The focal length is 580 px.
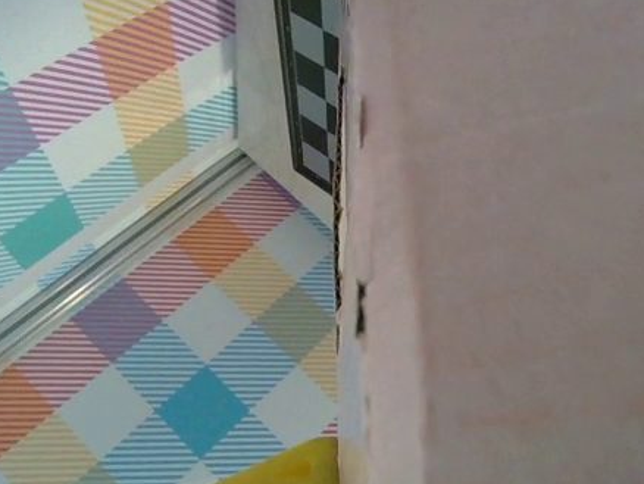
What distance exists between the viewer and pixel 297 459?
0.082 meters

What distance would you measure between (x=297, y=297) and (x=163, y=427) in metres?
0.252

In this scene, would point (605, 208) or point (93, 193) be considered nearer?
point (605, 208)

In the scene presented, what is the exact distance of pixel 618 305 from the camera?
0.052 metres

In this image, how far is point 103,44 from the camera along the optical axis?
1.857 ft

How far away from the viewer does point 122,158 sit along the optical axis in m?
0.711

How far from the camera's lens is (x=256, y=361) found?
0.797 meters

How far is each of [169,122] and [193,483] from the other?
452mm

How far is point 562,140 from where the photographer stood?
6.1 cm

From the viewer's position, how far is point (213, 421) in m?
0.755

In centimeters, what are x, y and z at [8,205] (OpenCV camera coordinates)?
(-33.4, -3.9, 62.1)

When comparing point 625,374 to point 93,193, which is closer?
point 625,374

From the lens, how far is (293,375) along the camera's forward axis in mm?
794

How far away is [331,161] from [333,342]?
0.983ft

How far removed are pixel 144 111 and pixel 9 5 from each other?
0.721ft

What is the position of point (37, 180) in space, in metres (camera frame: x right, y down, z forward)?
(-0.306, -0.066, 0.629)

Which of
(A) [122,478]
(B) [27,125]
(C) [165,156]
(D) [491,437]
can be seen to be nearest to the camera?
(D) [491,437]
